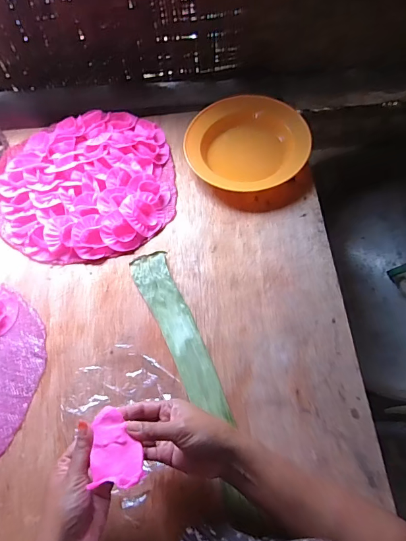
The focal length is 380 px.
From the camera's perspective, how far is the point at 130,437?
0.39 metres

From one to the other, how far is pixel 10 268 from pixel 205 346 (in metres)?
0.35

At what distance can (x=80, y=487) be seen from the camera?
0.37m

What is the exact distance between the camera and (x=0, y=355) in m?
0.54

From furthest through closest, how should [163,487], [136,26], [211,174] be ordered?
[136,26] > [211,174] > [163,487]

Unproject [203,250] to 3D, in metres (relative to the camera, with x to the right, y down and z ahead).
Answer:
(0.001, -0.032, 0.629)

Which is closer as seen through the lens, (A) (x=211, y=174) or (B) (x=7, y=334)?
(B) (x=7, y=334)

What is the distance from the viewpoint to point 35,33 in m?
0.78

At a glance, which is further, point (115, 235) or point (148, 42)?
point (148, 42)

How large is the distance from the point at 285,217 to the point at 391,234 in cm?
23.4

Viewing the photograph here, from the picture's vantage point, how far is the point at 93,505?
0.38 meters

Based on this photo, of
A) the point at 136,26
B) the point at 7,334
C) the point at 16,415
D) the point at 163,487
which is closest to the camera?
the point at 163,487

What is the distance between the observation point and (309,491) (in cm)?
38.4

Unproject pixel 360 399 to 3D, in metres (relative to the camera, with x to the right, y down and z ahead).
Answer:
(0.208, 0.171, 0.493)

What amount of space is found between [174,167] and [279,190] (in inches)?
7.86

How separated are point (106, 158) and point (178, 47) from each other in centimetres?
31.1

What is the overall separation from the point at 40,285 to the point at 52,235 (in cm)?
8.5

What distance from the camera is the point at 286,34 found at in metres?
0.82

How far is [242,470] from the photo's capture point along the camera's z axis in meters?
0.40

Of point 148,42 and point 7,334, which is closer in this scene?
point 7,334

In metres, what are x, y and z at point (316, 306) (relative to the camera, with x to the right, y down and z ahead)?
(0.170, 0.055, 0.562)

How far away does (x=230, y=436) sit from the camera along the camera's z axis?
0.40m

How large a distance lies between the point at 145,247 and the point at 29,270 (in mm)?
192
